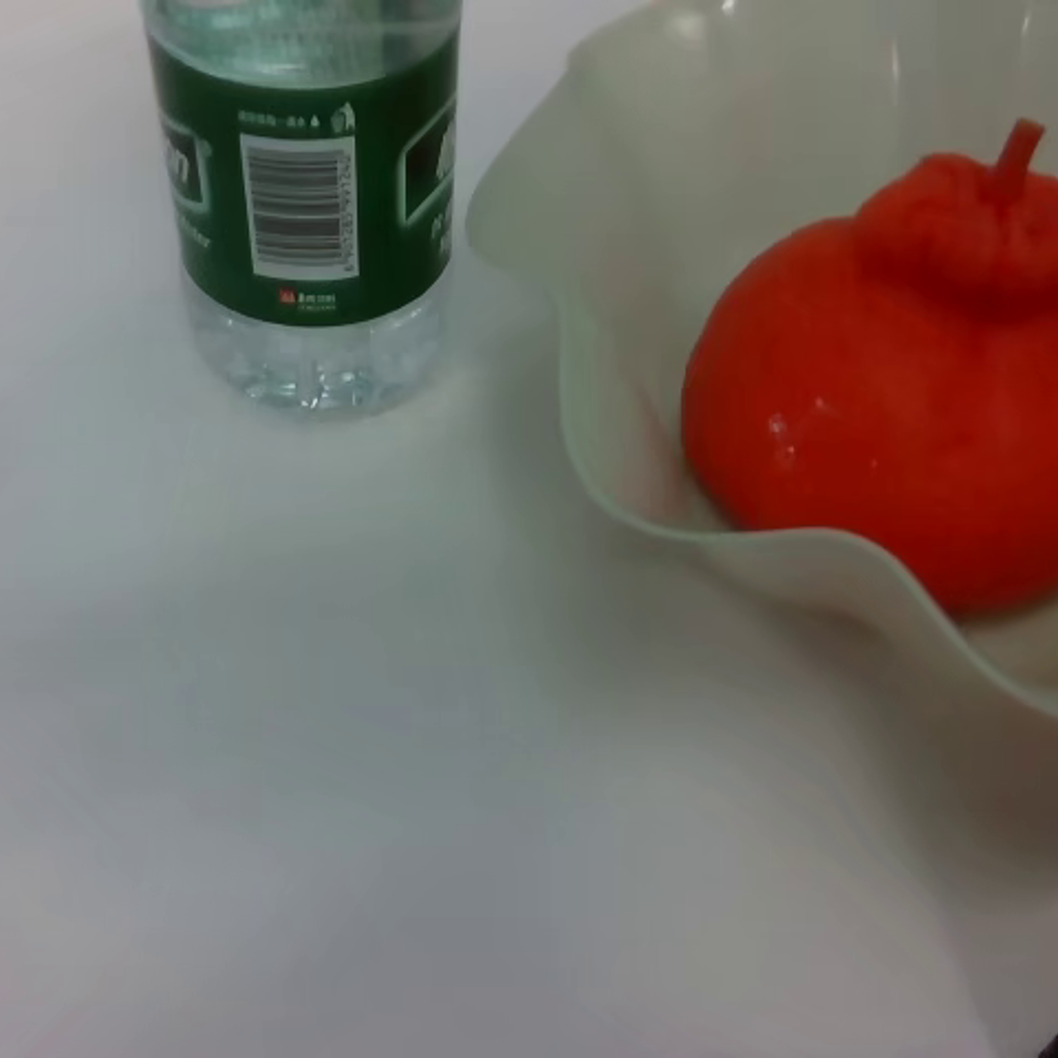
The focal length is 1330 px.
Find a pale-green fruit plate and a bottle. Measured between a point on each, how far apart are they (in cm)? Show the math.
Pale-green fruit plate: pixel (613, 472), depth: about 22.8 cm
Bottle: pixel (305, 166), depth: about 24.8 cm
Gap in the image plane: about 7.9 cm
Depth gap = 24.8 - 22.8 = 2.0 cm
Distance = sqrt(gap in the image plane^2 + depth gap^2) = sqrt(7.9^2 + 2.0^2) = 8.1 cm
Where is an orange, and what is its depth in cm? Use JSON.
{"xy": [900, 406], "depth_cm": 23.8}
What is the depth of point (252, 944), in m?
0.217
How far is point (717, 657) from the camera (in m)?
0.256
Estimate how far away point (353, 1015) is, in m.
0.210
